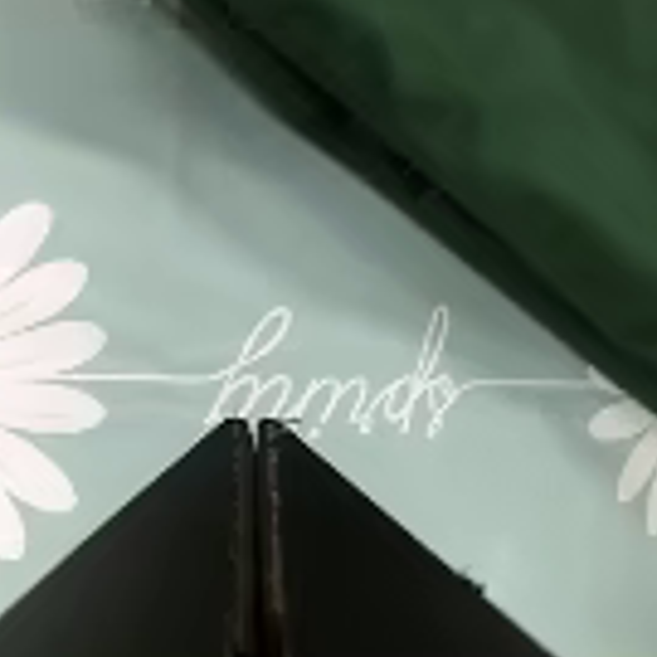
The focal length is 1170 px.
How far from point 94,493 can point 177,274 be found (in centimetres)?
6.6

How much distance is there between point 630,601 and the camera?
44.2 cm

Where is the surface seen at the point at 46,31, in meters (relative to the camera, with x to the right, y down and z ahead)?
(-0.077, -0.081, 0.315)

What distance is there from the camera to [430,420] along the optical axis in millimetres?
389

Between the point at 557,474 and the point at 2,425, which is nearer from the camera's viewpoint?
the point at 2,425

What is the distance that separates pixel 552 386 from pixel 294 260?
0.382ft

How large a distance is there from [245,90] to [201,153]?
2.6 cm

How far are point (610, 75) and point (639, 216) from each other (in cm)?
5.2

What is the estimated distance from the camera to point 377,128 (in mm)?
373

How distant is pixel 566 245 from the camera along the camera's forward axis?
405 mm

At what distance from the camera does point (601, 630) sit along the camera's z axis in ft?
1.420

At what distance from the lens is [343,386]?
1.210 feet

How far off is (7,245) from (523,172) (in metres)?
0.172

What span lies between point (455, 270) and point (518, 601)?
117mm

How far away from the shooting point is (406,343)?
38.4cm

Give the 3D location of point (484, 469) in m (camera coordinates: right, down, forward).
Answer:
(0.053, 0.048, 0.402)

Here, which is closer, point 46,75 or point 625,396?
point 46,75

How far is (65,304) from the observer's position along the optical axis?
12.45 inches

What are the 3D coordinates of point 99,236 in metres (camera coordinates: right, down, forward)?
(-0.064, -0.026, 0.323)

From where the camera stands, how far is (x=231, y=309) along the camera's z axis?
13.63 inches
